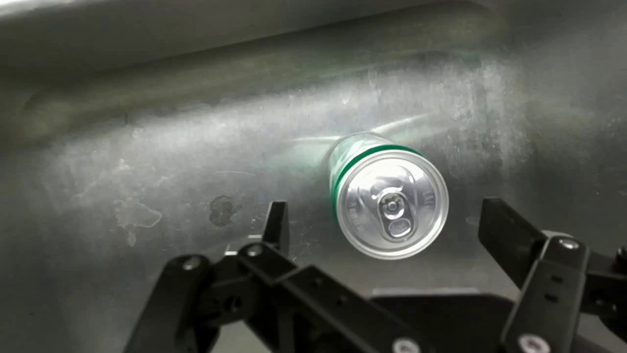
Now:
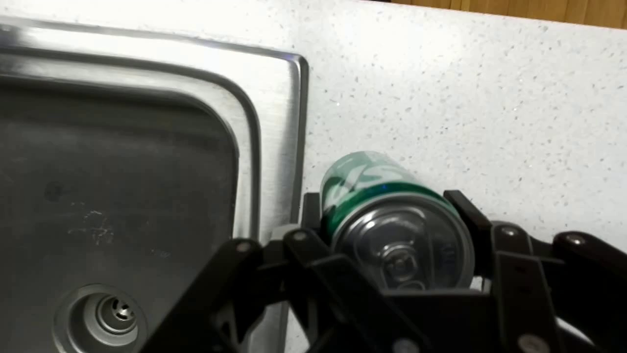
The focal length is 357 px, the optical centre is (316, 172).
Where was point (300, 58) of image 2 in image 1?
out of view
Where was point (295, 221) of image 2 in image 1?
out of view
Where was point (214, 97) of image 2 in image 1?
out of view
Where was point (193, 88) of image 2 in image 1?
out of view
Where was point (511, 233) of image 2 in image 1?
on the gripper
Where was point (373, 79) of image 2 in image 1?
out of view
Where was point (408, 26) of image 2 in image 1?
out of view
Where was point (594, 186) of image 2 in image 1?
out of view
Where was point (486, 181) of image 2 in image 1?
out of view
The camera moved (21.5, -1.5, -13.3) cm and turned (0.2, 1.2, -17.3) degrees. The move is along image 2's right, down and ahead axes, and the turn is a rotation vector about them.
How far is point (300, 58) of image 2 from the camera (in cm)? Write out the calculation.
Match in image 1: out of view, so can't triangulate
Depth ≈ 26.1 cm
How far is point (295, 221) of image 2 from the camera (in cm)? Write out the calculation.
Match in image 1: out of view, so can't triangulate
Depth ≈ 27.7 cm
